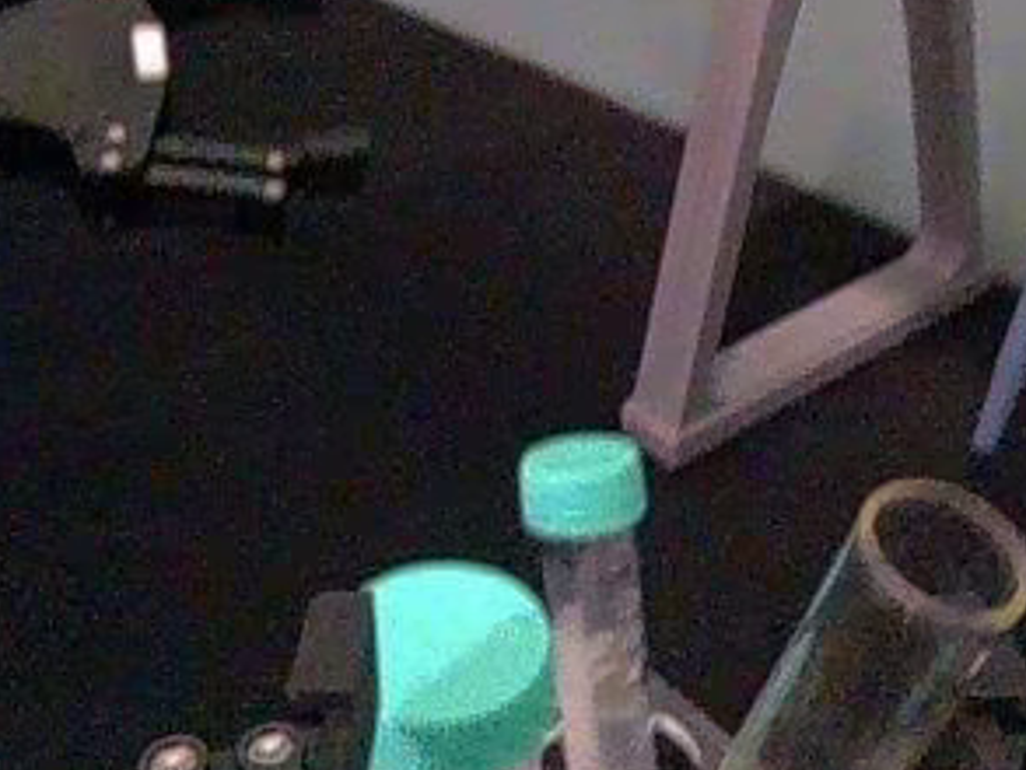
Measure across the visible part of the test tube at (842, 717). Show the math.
Real size ≈ 1.7 cm
Edges: (770, 677), (914, 757)
Size in the image = √((914 − 770)² + (757 − 677)²) = 165 px
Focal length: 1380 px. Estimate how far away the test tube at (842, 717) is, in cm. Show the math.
Depth = focal length × real size / size in the image = 1380 × 1.7 / 165 = 14.2 cm
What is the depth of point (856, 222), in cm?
57.6
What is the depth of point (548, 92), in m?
0.700
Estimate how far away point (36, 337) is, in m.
0.499
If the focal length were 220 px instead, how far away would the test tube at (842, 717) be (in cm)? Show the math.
Depth = focal length × real size / size in the image = 220 × 1.7 / 165 = 2.3 cm
